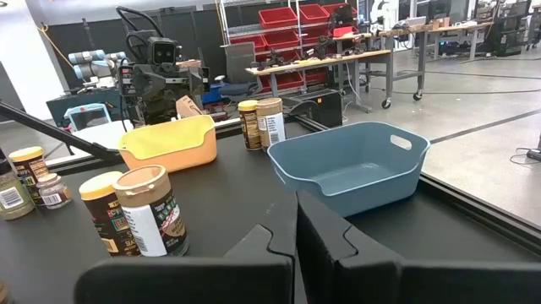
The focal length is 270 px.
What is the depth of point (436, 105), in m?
3.494
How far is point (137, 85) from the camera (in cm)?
51.0
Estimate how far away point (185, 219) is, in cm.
41.7
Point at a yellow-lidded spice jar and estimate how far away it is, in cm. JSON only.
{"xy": [247, 105], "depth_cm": 60.9}
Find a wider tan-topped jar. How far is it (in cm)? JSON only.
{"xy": [144, 190], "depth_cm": 28.8}
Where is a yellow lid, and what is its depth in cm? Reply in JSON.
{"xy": [27, 153], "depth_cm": 50.1}
